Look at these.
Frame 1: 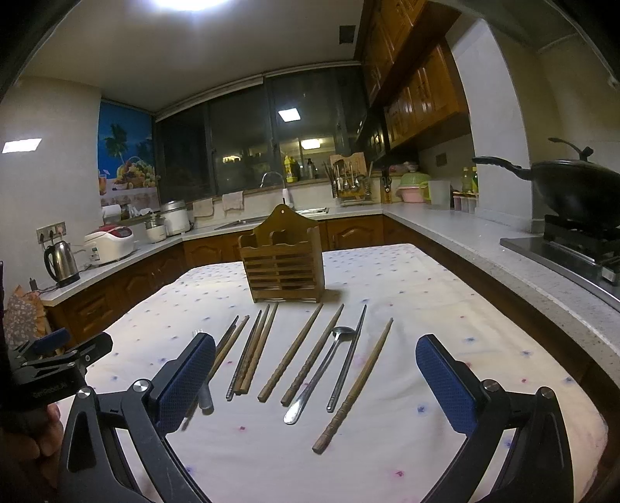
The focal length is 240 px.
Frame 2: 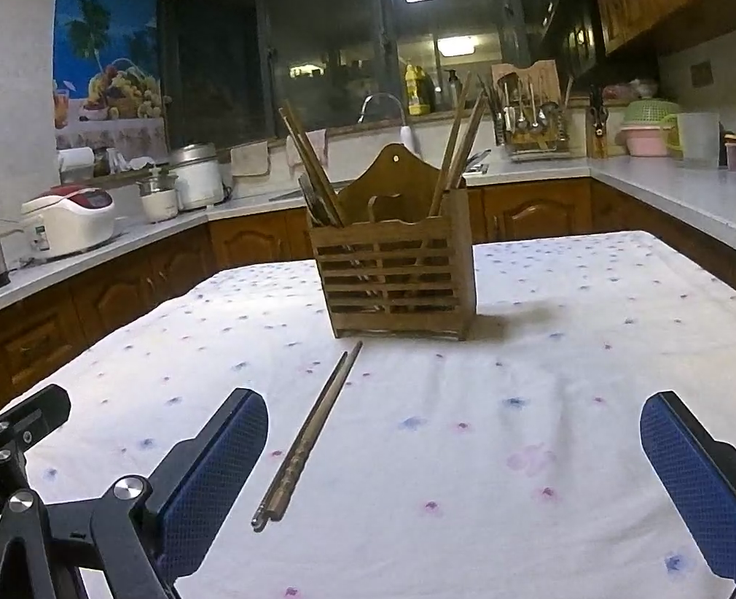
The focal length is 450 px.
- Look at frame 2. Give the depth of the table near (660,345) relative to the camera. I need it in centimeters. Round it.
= 30
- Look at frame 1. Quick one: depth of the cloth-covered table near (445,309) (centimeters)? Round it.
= 33
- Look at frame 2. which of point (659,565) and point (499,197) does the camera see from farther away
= point (499,197)
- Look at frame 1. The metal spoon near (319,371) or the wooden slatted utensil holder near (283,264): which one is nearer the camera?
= metal spoon
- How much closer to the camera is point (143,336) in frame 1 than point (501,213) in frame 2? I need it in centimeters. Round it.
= 100
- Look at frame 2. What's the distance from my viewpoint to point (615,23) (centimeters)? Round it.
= 133
